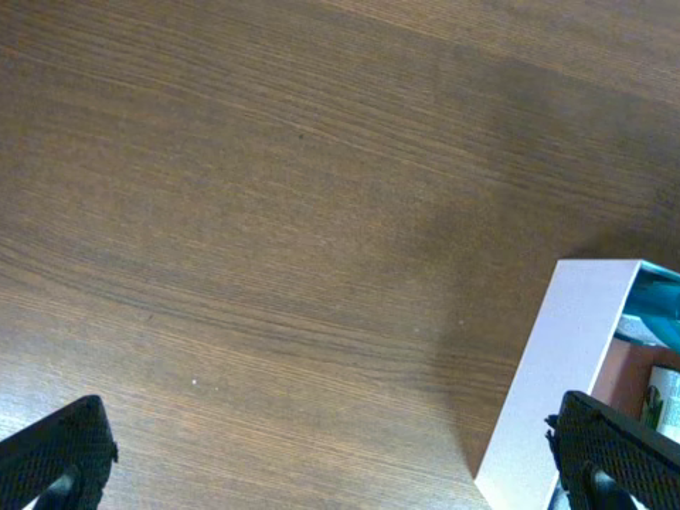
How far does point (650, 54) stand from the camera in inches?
14.80

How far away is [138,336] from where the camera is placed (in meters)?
0.35

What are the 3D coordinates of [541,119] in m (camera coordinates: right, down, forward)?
(0.162, -0.109, 0.370)

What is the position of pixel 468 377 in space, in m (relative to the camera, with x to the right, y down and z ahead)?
(0.101, 0.097, 0.362)

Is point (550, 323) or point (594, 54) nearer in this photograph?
point (550, 323)

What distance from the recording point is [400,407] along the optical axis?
359 millimetres

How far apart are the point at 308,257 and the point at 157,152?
14.2 centimetres

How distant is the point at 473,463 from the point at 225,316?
0.743 ft

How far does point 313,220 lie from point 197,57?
157 mm

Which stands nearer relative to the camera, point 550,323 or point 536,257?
point 550,323

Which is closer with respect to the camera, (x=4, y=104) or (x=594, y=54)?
(x=4, y=104)

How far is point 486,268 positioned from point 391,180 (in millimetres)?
102

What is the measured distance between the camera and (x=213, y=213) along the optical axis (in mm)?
355

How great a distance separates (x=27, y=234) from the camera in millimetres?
348

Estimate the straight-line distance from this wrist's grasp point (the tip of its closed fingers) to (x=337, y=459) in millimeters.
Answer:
289

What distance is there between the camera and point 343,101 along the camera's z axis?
36.2 centimetres

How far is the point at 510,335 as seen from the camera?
36.4 cm

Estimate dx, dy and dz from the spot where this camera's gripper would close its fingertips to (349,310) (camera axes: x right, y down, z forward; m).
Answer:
(0.008, 0.010, 0.263)

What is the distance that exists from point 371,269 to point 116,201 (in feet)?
0.67

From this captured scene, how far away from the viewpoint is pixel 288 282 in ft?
1.17

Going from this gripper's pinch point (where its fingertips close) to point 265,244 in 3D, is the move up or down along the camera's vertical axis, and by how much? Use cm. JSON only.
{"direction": "up", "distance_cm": 4.2}

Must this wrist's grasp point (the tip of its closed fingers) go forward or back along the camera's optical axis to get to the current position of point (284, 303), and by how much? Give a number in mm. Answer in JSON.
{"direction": "forward", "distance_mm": 261}

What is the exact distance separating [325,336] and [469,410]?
12.8 centimetres

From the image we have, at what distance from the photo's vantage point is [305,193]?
0.36m

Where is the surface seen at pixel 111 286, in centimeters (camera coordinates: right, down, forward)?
(-17.6, 2.5, 35.0)
